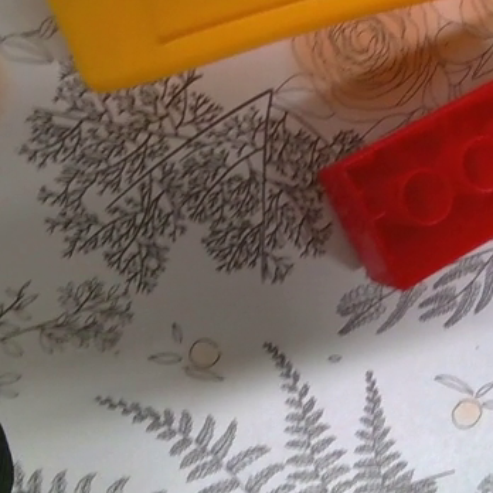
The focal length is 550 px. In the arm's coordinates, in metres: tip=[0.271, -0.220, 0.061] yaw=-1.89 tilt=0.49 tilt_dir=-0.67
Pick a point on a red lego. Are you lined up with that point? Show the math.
Red lego: at (472, 162)
Spot straight below the gripper: (242, 378)
Offset right in the image ≈ 0.050 m
Offset up in the image ≈ 0.051 m
Image right, in the arm's axes = (cos(yaw), sin(yaw)) = (cos(-1.89), sin(-1.89)) = (-0.314, -0.949)
Image up, in the arm's axes = (-sin(yaw), cos(yaw)) = (0.949, -0.314)
Move = offset right × image right + offset up × image up = 0.050 × (-0.314, -0.949) + 0.051 × (0.949, -0.314) = (0.033, -0.063) m
New position = tip + move = (0.271, -0.220) + (0.033, -0.063) = (0.304, -0.283) m
Length of the move = √(0.033² + (-0.063)²) = 0.071 m
Lined up (within 0.02 m)? 0.071 ≥ 0.02, so no
